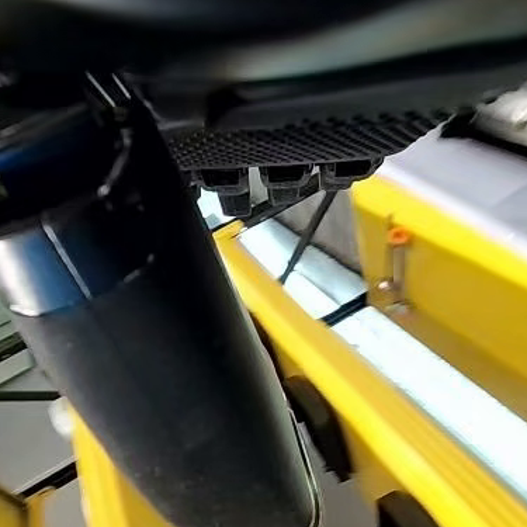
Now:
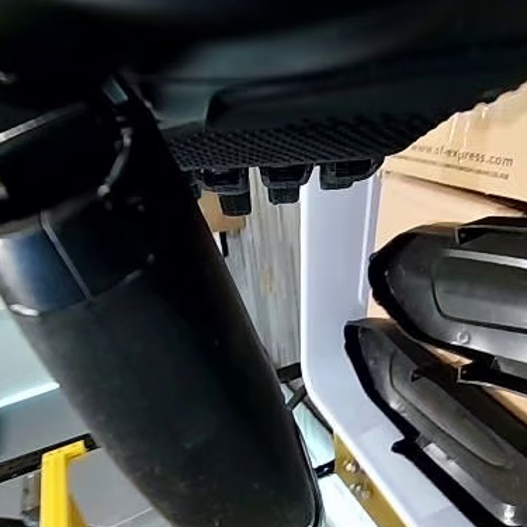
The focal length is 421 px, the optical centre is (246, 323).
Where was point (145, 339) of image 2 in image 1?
on the gripper
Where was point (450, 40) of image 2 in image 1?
on the gripper
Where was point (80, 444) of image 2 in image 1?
hidden
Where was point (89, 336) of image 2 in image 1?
on the gripper
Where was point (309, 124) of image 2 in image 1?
on the gripper
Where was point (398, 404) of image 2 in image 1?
hidden
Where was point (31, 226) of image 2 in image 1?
on the gripper
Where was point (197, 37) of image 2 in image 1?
on the gripper
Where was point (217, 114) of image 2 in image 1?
on the gripper
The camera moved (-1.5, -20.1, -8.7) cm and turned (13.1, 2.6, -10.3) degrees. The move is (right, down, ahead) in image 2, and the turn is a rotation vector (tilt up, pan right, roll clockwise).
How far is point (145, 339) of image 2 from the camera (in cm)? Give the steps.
In image 1: it moves with the camera, so can't triangulate
Depth ≈ 5.5 cm
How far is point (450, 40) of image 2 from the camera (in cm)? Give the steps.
In image 1: it moves with the camera, so can't triangulate
Depth ≈ 4.9 cm
